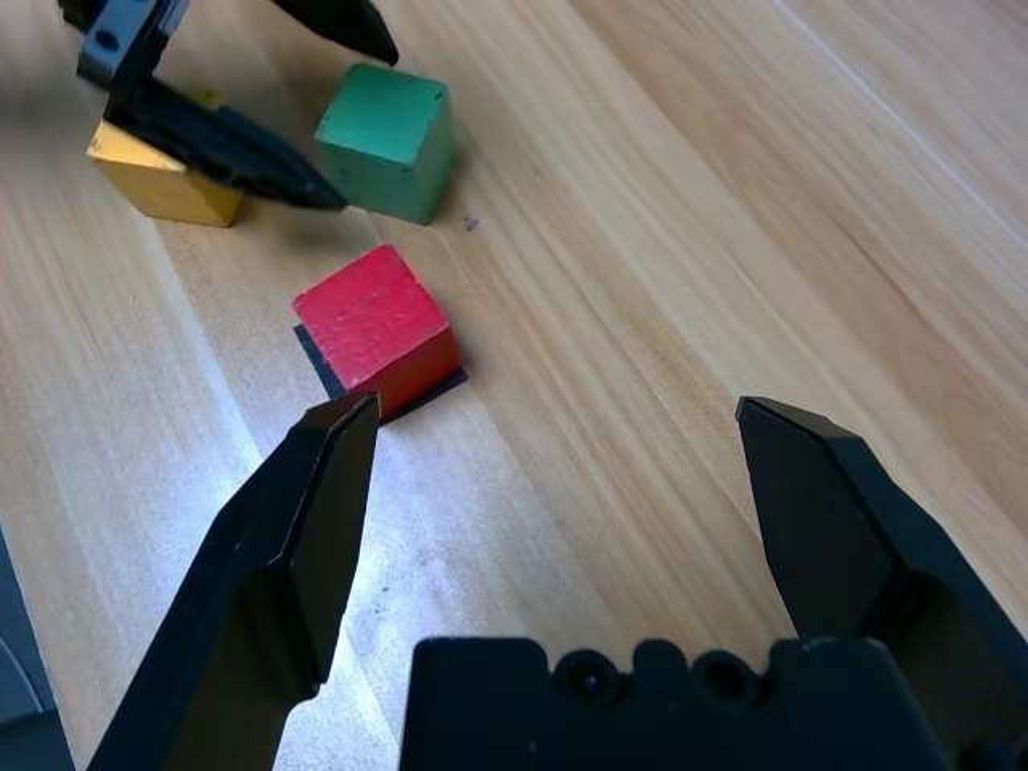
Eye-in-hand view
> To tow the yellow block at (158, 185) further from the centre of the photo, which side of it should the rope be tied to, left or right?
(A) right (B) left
B
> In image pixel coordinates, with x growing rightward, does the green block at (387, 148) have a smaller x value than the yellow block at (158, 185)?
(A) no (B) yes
A
